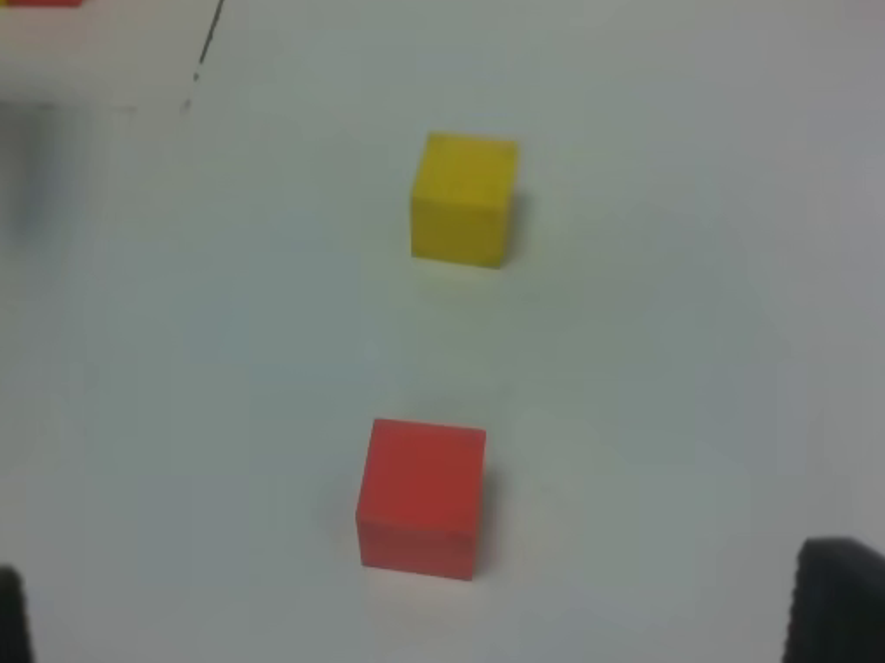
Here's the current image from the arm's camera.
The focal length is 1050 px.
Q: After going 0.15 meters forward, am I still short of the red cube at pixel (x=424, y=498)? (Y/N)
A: Y
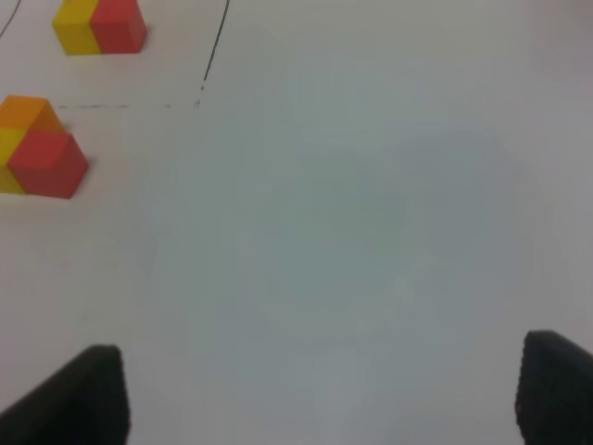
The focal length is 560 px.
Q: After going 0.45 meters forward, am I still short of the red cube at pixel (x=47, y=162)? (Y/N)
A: N
